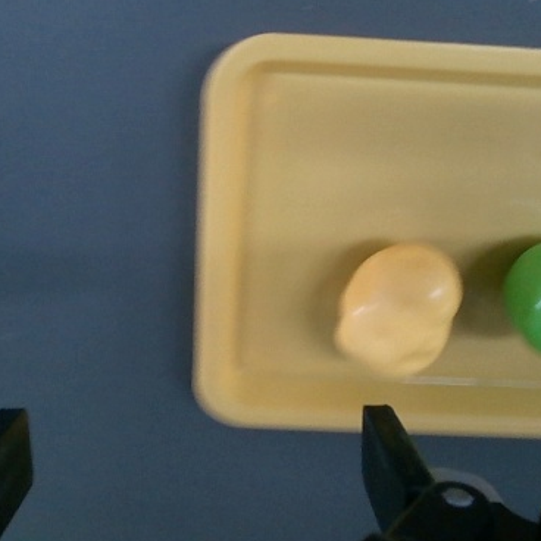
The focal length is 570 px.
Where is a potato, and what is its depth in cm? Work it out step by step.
Pixel: (402, 307)
Endpoints: (369, 367), (430, 245)
Size in the image = sqrt((430 - 369)**2 + (367 - 245)**2) = 136 px
Real size ~ 8.6 cm
Depth = focal length * real size / size in the image = 570 * 8.6 / 136 = 36.0 cm
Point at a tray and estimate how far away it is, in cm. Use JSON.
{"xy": [259, 163], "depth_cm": 35.7}
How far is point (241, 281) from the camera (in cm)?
38.6
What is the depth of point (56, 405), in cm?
42.9
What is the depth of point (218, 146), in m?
0.334
